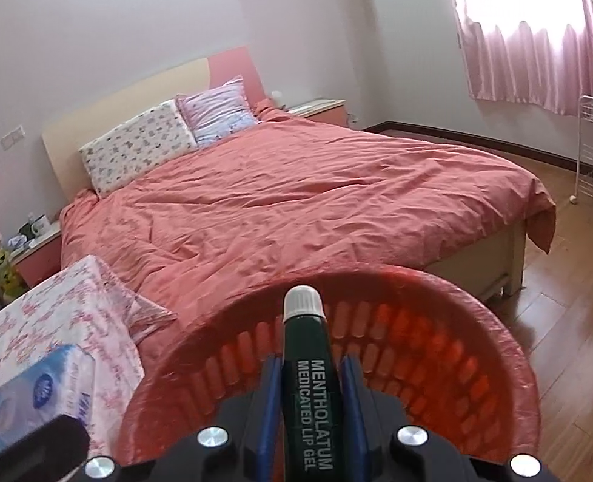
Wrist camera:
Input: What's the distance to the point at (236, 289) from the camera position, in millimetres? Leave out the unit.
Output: 776
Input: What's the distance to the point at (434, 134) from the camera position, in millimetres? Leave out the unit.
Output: 2770
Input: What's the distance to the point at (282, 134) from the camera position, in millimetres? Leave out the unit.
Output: 1903
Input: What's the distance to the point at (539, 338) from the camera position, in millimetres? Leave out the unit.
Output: 973
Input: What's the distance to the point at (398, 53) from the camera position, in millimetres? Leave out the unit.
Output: 2678
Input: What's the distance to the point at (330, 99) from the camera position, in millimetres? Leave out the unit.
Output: 2846
